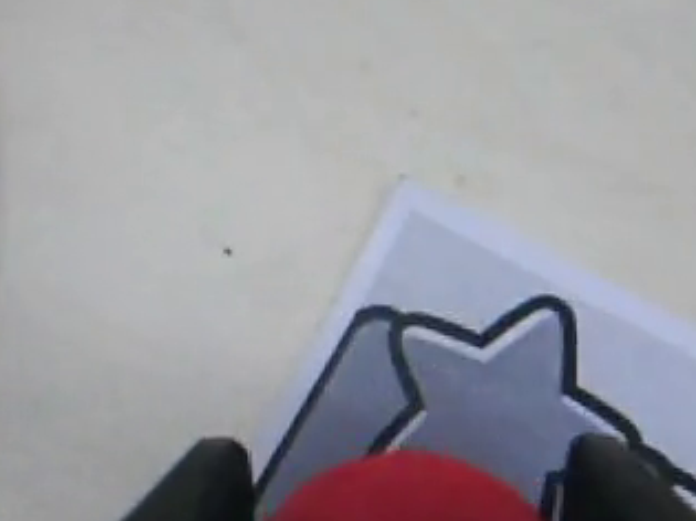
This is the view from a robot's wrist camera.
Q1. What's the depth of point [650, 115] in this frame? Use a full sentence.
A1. The camera is separated from point [650, 115] by 17.1 cm.

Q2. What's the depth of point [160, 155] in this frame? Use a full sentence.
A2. The camera is separated from point [160, 155] by 17.8 cm.

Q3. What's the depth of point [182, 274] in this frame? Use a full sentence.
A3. The camera is separated from point [182, 274] by 17.4 cm.

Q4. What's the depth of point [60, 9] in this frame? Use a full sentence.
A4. The camera is separated from point [60, 9] by 18.6 cm.

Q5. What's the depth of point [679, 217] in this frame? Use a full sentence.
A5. The camera is separated from point [679, 217] by 16.7 cm.

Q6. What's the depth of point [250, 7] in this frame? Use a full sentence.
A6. The camera is separated from point [250, 7] by 18.2 cm.

